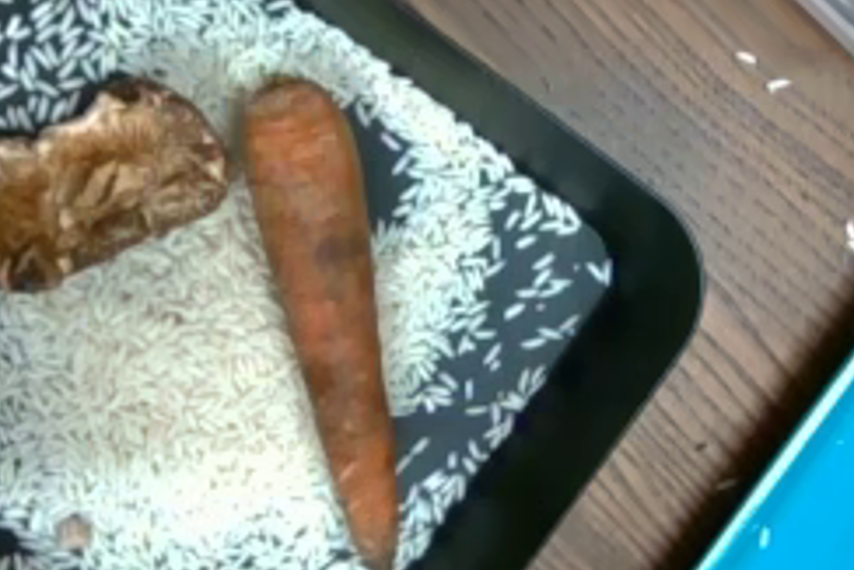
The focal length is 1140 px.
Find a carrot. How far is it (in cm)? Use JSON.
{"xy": [320, 302], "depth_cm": 26.7}
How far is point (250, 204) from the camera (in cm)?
28.0
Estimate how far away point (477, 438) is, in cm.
30.0
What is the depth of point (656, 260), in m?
0.28
